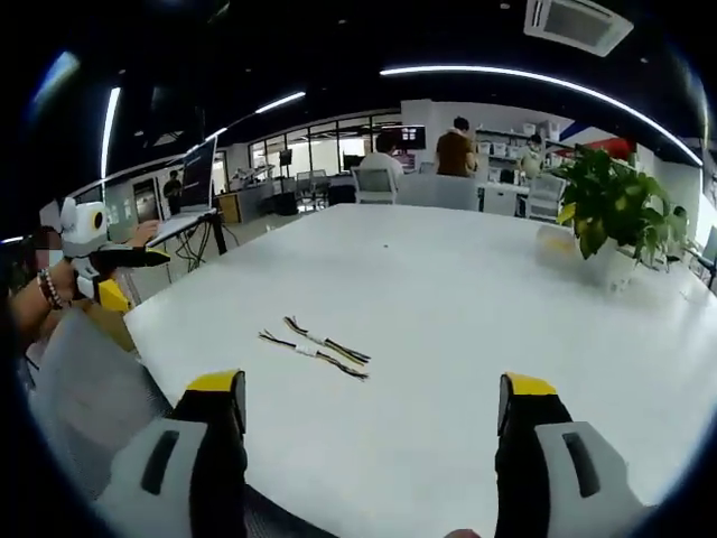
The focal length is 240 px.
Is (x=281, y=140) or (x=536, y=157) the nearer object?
(x=536, y=157)

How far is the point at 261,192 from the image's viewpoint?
4633mm

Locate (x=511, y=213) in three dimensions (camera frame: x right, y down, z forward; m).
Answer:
(1.704, -0.706, 2.373)

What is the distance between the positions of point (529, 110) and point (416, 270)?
580.2 centimetres

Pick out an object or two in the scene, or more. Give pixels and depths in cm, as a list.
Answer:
- table (469, 291): 41.3 cm

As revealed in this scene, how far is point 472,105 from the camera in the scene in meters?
3.94

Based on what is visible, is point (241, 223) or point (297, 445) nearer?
point (297, 445)

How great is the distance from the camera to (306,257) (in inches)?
24.08

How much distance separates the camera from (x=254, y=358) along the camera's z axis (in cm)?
28.8

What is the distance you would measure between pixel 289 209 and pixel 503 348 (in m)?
4.99

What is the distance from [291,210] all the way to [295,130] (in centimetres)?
241.8

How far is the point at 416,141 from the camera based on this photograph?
2.95 m

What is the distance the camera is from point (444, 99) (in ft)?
13.79

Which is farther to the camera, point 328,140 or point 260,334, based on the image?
point 328,140

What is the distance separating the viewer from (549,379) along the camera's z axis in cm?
21.0

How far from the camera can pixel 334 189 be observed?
4.63 m

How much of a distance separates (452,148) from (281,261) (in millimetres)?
2353

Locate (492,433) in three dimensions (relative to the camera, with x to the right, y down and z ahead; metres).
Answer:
(0.125, 0.160, 0.172)
